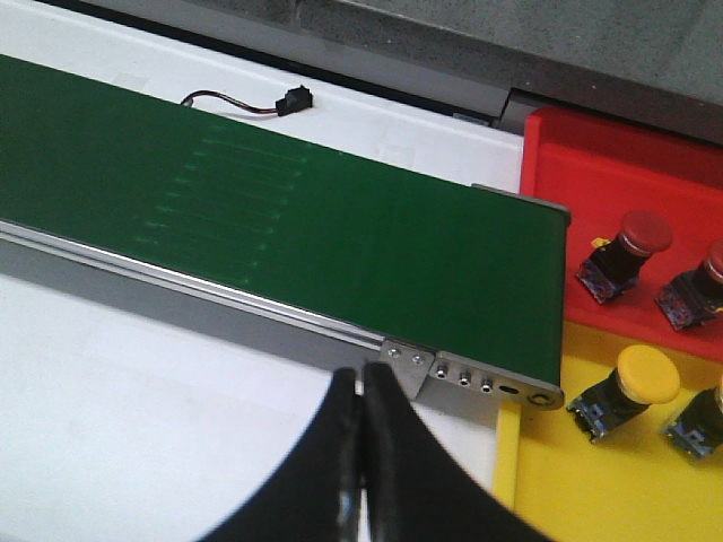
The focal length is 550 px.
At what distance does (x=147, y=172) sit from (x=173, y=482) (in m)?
0.210

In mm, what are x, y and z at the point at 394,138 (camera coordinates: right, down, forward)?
(37, -120, 560)

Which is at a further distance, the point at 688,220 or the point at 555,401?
the point at 688,220

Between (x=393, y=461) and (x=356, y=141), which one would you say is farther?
(x=356, y=141)

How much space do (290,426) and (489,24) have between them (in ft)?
1.327

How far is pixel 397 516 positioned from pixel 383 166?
380 millimetres

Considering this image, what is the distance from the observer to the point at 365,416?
9.1cm

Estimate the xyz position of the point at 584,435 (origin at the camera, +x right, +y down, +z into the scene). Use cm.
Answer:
(15.8, 12.4, 39.1)

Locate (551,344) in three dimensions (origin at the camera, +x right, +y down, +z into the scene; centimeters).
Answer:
(12.2, 5.5, 35.2)

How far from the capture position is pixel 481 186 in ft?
1.412

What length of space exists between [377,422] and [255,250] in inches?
11.50

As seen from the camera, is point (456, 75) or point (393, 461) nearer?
point (393, 461)

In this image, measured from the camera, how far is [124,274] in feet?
1.197

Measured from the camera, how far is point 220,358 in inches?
15.58

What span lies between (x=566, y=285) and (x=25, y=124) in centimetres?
44.0

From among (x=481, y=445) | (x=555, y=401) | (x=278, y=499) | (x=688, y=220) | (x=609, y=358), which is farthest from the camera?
(x=688, y=220)

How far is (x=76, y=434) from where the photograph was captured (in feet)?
1.158

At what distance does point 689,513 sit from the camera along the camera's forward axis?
366 millimetres

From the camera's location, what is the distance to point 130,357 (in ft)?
1.273

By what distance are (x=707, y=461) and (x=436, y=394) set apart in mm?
193

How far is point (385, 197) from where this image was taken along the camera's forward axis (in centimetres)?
41.3

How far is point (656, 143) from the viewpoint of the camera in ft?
1.806

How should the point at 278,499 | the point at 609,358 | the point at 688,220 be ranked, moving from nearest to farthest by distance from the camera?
the point at 278,499
the point at 609,358
the point at 688,220
